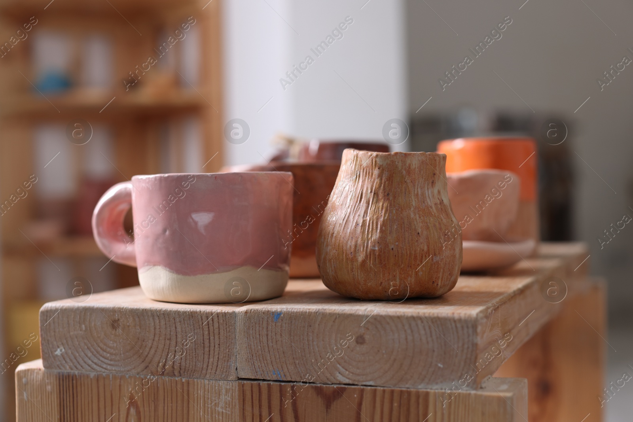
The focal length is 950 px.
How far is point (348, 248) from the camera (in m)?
0.540
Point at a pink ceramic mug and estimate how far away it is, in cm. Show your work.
Location: (201, 235)
Opposite edges: (92, 227), (284, 238)
Size in the image = √((284 - 92)² + (238 - 227)²) = 192 px
Real size ≈ 11.4 cm
Distance = focal length · real size / size in the image = 950 · 11.4 / 192 = 56.4 cm
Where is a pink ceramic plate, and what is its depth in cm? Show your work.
Location: (493, 254)
Opposite edges: (462, 259), (535, 246)
Size in the image = √((535 - 462)² + (259 - 246)²) = 74 px
Real size ≈ 5.2 cm
Distance = focal length · real size / size in the image = 950 · 5.2 / 74 = 66.8 cm
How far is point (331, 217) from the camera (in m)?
0.559
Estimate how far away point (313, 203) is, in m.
0.657
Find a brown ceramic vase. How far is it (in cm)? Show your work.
Location: (390, 228)
Opposite edges: (383, 298), (396, 153)
Size in the image = √((396 - 383)² + (298 - 153)²) = 146 px
Real size ≈ 8.3 cm
Distance = focal length · real size / size in the image = 950 · 8.3 / 146 = 54.0 cm
